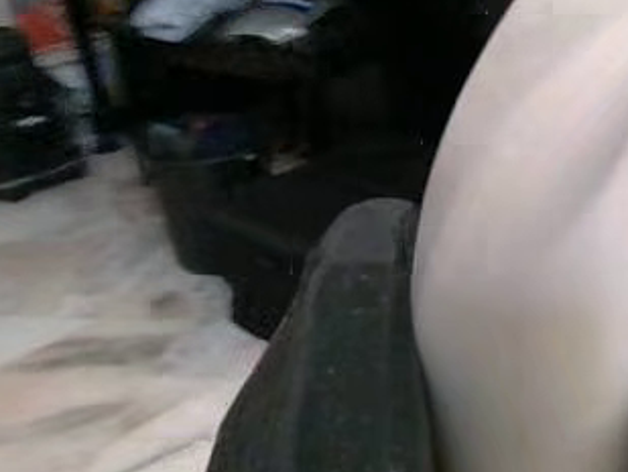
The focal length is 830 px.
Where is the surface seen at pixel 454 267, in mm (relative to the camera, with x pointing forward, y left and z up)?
(62, -11, -2)

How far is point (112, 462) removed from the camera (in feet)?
4.00

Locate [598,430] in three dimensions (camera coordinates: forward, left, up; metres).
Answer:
(0.064, -0.023, -0.016)

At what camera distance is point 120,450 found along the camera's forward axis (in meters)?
1.24

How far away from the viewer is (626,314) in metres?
0.06

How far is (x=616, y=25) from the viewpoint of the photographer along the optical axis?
72mm

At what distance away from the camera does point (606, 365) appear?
0.06 meters

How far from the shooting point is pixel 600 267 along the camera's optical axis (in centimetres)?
5.9

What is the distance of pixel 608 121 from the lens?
0.213ft

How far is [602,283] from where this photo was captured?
59 mm

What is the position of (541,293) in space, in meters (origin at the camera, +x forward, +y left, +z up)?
(0.060, -0.017, -0.004)

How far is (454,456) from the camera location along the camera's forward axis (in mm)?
69
